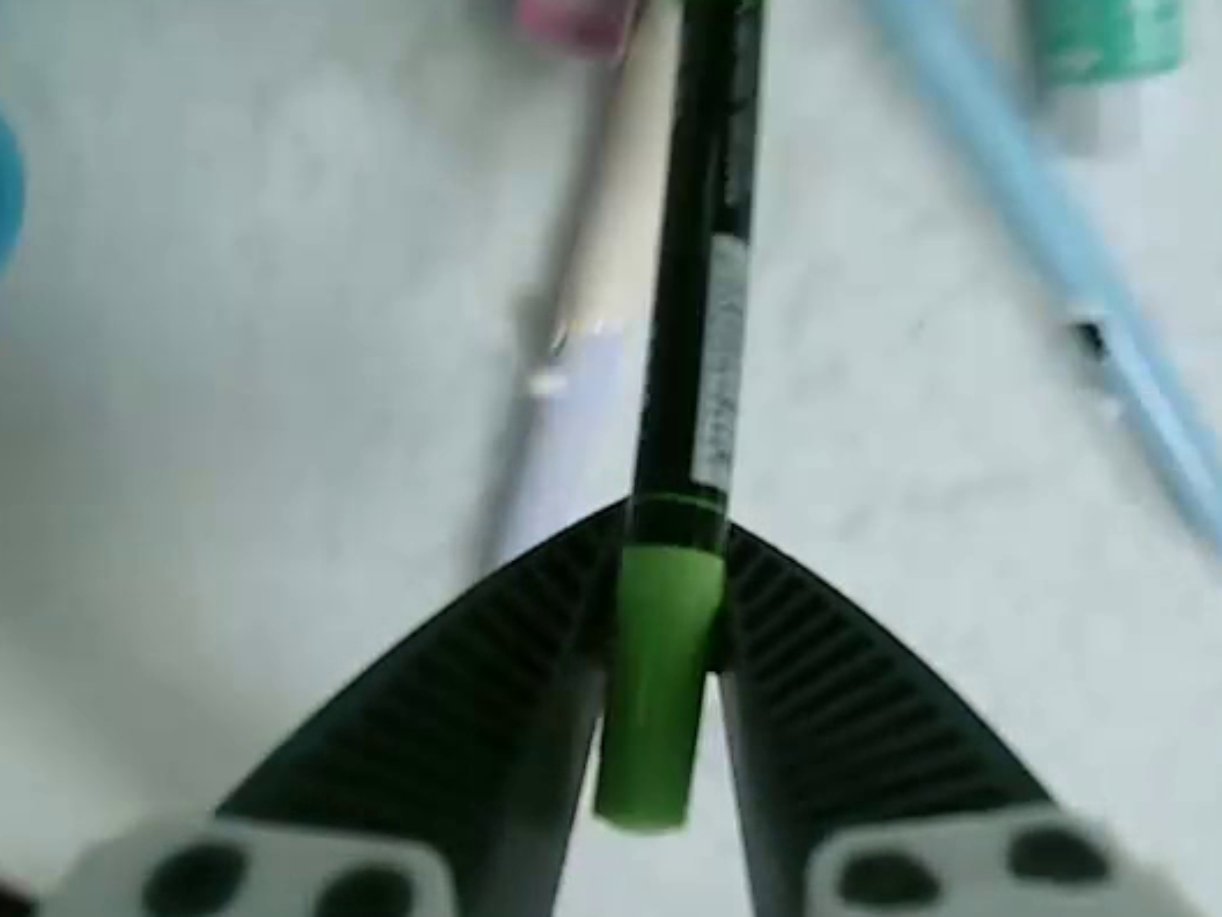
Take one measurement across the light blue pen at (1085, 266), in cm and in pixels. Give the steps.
Actual size ≈ 1.2 cm
Opposite edges: (1049, 290), (1109, 252)
Size in the image = √((1109 − 1049)² + (290 − 252)²) = 71 px
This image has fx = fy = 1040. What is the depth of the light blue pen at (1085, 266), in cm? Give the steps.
Distance = focal length × actual size / size in the image = 1040 × 1.2 / 71 = 17.6 cm
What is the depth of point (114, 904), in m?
0.070
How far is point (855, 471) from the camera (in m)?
0.193
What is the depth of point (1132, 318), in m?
0.182
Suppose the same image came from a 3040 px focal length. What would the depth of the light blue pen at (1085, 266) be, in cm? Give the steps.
Distance = focal length × actual size / size in the image = 3040 × 1.2 / 71 = 51.4 cm
